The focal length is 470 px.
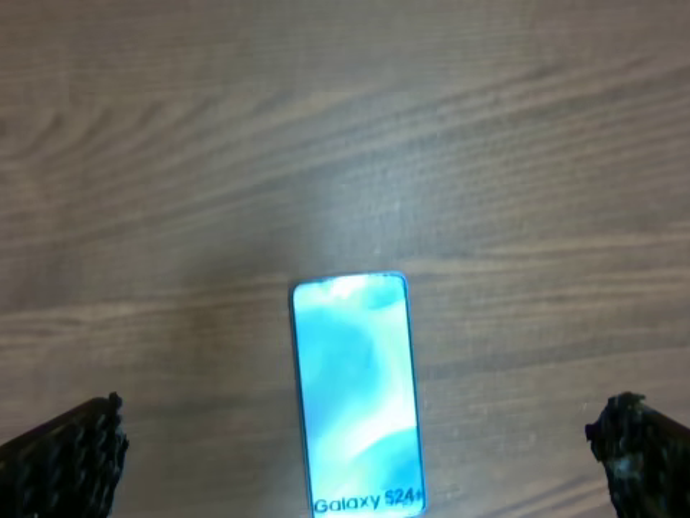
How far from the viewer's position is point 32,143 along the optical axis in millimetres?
294

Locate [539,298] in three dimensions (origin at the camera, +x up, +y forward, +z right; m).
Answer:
(-0.027, 0.320, 0.134)

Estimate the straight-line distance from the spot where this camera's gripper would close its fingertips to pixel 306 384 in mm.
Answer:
209

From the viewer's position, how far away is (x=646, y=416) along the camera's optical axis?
0.082 metres

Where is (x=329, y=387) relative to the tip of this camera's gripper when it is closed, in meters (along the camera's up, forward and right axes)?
(-0.048, 0.203, -0.009)

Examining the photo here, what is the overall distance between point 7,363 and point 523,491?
0.347 metres

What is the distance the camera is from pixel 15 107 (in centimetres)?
29.4

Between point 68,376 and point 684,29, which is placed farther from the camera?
point 684,29

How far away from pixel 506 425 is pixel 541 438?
1.05 inches

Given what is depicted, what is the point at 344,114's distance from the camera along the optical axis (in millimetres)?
311

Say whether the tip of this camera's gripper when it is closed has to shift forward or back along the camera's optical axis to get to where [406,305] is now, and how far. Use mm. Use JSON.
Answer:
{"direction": "forward", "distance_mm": 209}

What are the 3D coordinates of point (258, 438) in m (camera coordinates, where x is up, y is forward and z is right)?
(-0.116, 0.302, -0.056)

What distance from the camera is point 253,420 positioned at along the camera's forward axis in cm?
30.2

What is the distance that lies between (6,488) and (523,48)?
358mm

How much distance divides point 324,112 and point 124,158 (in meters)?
0.132

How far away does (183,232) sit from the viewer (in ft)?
0.987

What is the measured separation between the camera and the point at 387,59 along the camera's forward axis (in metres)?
0.314

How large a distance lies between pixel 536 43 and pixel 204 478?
1.207ft

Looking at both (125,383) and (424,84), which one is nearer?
(125,383)

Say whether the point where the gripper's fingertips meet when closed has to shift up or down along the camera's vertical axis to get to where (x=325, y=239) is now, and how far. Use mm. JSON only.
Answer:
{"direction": "up", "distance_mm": 47}

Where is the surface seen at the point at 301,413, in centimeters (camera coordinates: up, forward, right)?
(-10.1, 30.5, -2.9)

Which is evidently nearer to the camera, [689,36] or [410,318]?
[410,318]

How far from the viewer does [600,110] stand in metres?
0.326

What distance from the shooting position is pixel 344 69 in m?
0.312

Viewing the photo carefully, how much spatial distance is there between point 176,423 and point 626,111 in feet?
1.225
